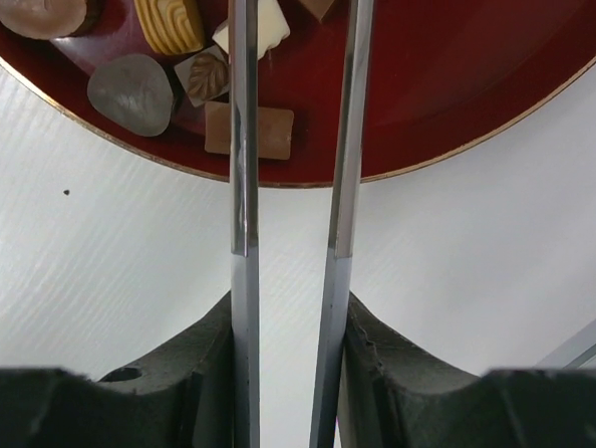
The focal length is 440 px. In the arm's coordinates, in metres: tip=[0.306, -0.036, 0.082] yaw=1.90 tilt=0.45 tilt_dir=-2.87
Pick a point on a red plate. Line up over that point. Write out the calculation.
Red plate: at (478, 57)
Going straight down, the gripper lands at: (286, 212)
Error right in the image ≈ 0.082 m
Error up in the image ≈ 0.072 m
Image right, in the arm's axes = (cos(yaw), sin(yaw)) = (cos(1.90), sin(1.90)) = (-0.323, 0.946)
Image up, in the arm's axes = (-sin(yaw), cos(yaw)) = (-0.946, -0.323)
Move = error right × image right + error up × image up = 0.082 × (-0.323, 0.946) + 0.072 × (-0.946, -0.323) = (-0.095, 0.054) m
Target = tip + move = (0.306, -0.036) + (-0.095, 0.054) = (0.211, 0.018) m
Distance to move = √((-0.095)² + 0.054²) = 0.109 m
Lined up before the move (within 0.02 m)? 0.109 ≥ 0.02, so no
